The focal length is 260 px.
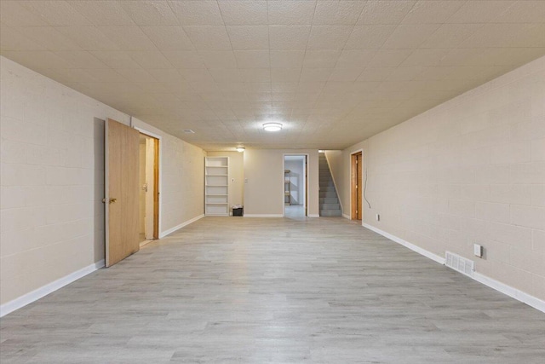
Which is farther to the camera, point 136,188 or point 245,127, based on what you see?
point 245,127

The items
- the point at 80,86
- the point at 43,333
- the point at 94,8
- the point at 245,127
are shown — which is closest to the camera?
the point at 94,8

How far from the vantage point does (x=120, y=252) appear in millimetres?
3979

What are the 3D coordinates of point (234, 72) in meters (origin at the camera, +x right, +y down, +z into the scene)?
(-0.39, -1.13, 2.68)

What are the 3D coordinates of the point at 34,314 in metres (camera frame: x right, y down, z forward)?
(-2.16, 1.20, 2.36)

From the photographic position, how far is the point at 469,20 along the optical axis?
183 centimetres

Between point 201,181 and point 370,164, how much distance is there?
17.9ft

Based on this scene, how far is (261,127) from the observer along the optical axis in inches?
210

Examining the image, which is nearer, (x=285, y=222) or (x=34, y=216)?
(x=34, y=216)

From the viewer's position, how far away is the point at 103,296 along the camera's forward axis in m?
2.76

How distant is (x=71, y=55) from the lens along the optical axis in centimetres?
235

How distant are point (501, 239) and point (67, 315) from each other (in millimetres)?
4430

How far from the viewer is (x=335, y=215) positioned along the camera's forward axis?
933 centimetres

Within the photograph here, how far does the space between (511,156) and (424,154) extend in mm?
1546

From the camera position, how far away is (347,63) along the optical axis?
2.49 m

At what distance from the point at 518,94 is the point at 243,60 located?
9.25 feet

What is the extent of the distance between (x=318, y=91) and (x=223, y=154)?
6777 mm

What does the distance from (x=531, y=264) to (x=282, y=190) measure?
6873mm

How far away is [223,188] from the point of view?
31.3ft

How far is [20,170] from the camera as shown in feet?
8.31

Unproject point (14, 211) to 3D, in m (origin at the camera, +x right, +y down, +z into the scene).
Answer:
(-2.44, 0.28, 2.47)

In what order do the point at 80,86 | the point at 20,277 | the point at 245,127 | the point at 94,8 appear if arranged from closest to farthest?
the point at 94,8, the point at 20,277, the point at 80,86, the point at 245,127

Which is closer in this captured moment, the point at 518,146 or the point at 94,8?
the point at 94,8
